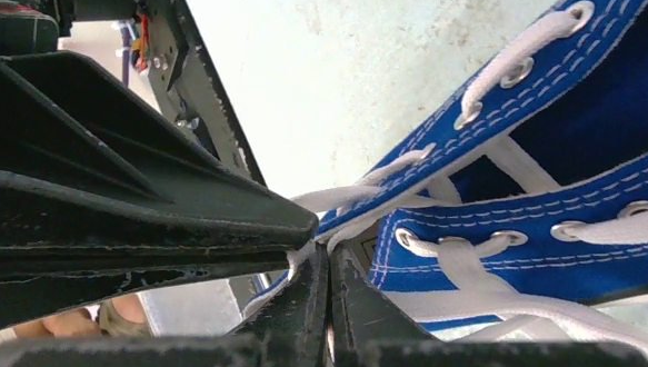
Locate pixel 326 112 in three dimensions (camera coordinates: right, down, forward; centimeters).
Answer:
(0.1, -4.0, 27.0)

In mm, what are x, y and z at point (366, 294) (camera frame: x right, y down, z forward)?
(9, 23, 98)

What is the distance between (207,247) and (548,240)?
3.45 inches

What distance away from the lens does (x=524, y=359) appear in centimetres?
3.3

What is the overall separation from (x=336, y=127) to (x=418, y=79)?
67 mm

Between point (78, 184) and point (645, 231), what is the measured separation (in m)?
0.126

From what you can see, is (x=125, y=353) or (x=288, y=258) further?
(x=288, y=258)

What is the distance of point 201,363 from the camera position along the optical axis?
0.033 metres

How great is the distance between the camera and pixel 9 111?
10.8 cm

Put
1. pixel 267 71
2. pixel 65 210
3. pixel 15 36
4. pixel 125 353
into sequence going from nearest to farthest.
pixel 125 353 → pixel 65 210 → pixel 15 36 → pixel 267 71

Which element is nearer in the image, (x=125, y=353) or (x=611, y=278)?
(x=125, y=353)

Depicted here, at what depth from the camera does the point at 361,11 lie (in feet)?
0.749

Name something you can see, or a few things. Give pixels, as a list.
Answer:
- white lace (351, 197)

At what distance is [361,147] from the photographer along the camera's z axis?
252 mm

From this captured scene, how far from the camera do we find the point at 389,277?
0.171 meters

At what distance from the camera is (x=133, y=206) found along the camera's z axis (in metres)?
0.096

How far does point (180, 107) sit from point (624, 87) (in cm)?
38.8

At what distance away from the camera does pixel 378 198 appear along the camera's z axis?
0.132 m
